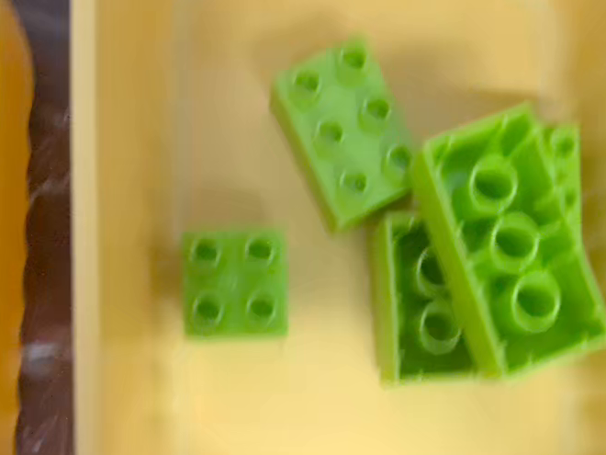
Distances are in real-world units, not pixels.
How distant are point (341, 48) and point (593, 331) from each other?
109 millimetres

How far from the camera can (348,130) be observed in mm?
202

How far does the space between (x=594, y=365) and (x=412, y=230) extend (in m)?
0.076

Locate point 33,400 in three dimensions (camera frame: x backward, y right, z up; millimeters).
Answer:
(-195, -89, -53)

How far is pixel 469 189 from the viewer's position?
7.00 inches

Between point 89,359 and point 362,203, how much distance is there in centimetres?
9.6

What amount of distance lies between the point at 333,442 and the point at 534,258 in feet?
0.272

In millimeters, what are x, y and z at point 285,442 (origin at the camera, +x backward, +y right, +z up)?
(-198, -6, -67)

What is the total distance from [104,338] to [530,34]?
17.6cm

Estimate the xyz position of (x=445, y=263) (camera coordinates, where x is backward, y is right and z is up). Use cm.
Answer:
(-18.1, 4.1, -1.1)

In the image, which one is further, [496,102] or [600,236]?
[496,102]

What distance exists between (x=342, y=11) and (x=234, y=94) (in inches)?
1.81

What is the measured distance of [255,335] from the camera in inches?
7.35

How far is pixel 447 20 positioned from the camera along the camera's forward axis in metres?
0.232

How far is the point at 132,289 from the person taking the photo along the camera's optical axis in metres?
0.175

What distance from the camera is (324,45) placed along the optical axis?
0.227m

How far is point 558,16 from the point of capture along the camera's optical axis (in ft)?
0.762

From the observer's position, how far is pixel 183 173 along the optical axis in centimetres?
21.3

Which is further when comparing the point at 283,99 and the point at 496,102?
the point at 496,102

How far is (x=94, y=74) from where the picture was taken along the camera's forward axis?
5.99 inches
